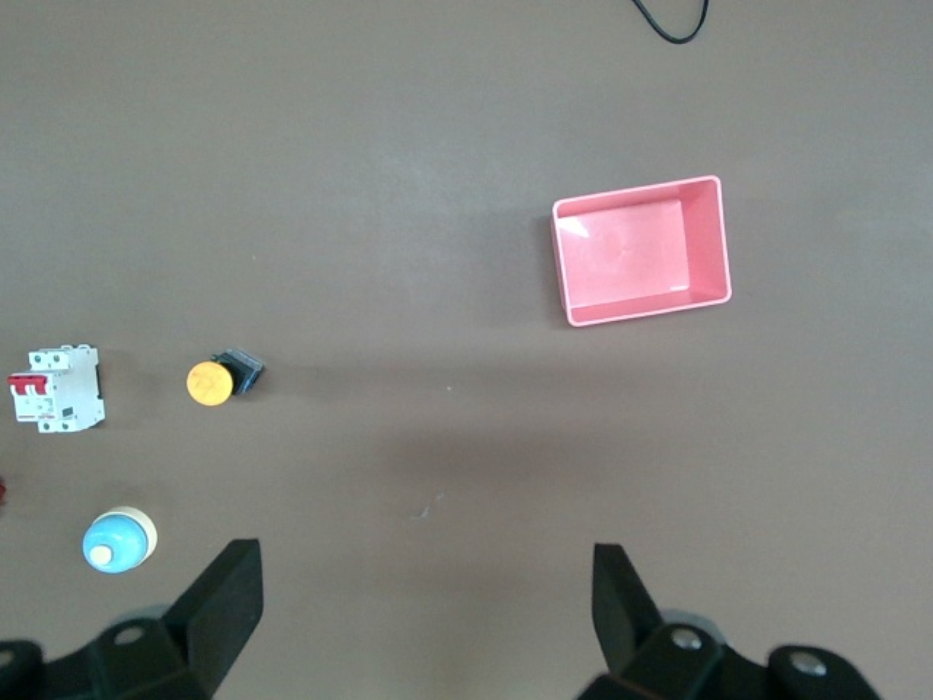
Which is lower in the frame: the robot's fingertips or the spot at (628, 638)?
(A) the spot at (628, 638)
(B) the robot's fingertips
A
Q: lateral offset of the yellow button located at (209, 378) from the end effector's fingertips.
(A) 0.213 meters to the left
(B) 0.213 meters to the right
A
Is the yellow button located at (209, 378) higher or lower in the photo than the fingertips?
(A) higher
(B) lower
A
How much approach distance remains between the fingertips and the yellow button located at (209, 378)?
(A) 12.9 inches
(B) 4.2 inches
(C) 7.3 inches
A
